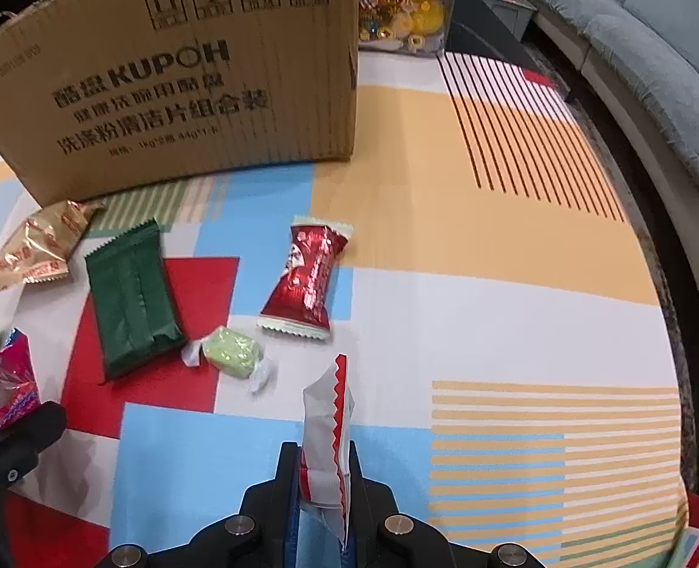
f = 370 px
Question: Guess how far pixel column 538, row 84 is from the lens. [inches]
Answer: 12.9 inches

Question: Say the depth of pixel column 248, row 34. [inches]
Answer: 5.7 inches

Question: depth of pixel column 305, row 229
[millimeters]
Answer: 189 millimeters

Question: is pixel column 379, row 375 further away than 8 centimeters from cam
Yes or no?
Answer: yes

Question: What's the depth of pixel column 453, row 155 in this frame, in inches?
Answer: 9.8 inches

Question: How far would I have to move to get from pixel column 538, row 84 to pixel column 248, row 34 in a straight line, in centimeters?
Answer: 32.6 centimeters

